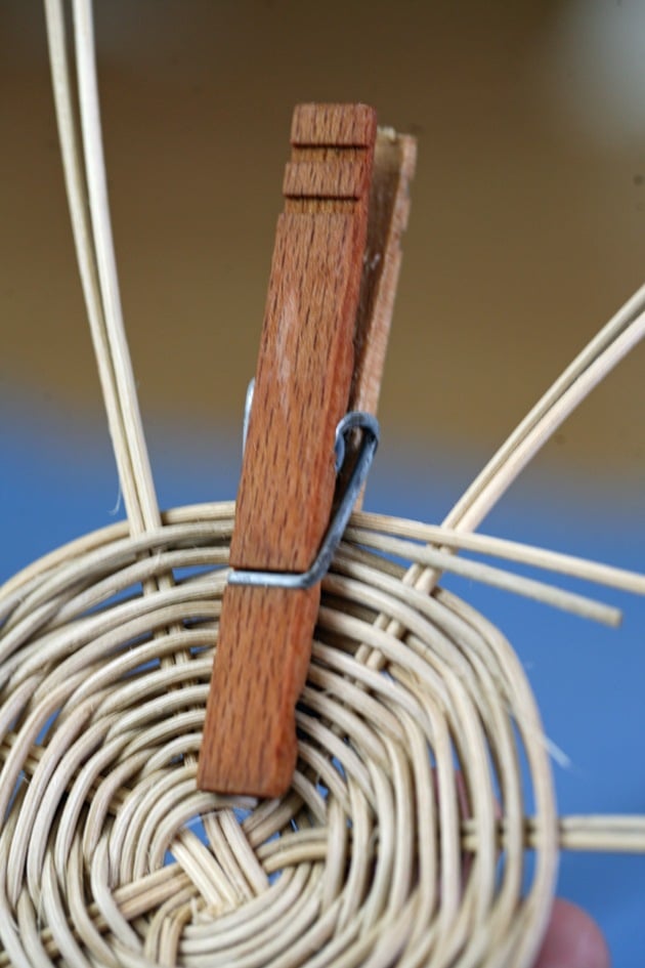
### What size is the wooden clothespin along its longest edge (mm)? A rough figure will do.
72

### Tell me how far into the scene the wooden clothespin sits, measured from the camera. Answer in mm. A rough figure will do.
167

